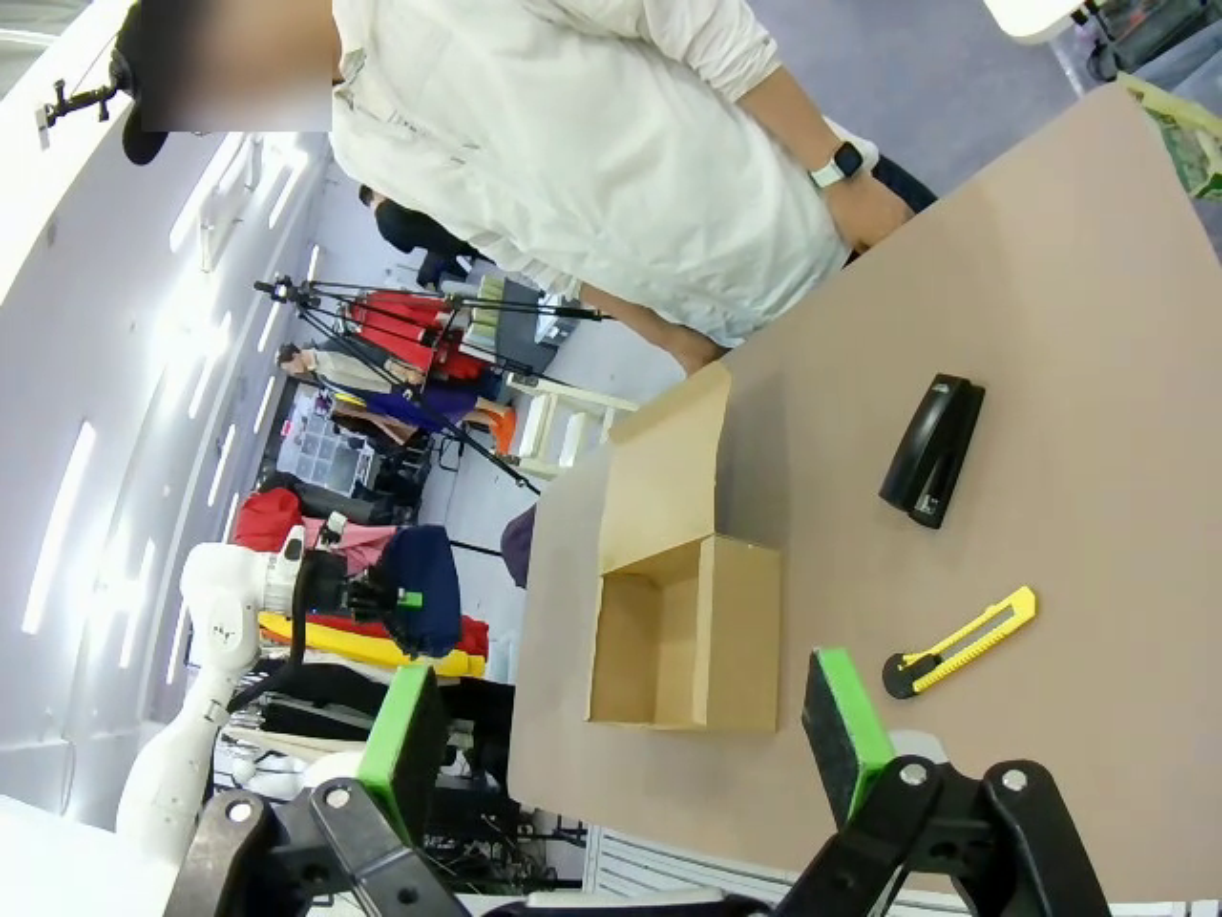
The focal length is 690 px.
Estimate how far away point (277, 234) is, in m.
5.297
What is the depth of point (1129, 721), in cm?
32.2
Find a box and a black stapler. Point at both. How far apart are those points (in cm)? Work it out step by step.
Box: at (663, 667), depth: about 82.1 cm
Black stapler: at (919, 486), depth: about 49.6 cm
Difference in the image plane: about 28.6 cm
Depth difference = 82.1 - 49.6 = 32.5 cm
Distance = sqrt(difference in the image plane^2 + depth difference^2) = sqrt(28.6^2 + 32.5^2) = 43.3 cm
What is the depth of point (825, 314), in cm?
70.4
